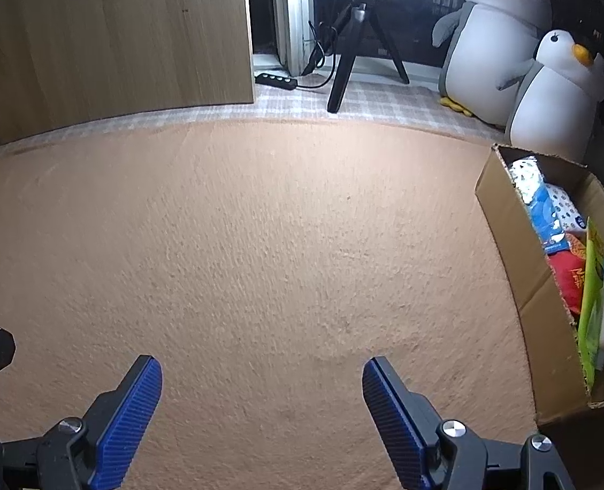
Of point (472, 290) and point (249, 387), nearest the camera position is point (249, 387).
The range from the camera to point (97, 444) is six centimetres.
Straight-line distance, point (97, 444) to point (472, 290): twenty-nine centimetres.
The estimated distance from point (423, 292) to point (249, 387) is sixteen centimetres.
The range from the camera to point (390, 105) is forty-six centimetres.
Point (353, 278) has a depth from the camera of twenty-seven centimetres.
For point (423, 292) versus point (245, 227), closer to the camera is point (423, 292).
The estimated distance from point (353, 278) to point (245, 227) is eleven centimetres.
